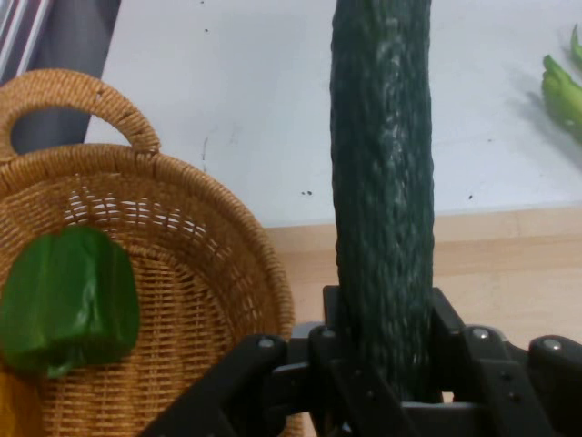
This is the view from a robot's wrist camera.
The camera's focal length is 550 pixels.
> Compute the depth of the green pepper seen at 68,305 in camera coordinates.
30.1 centimeters
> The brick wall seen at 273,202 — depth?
No brick wall in view
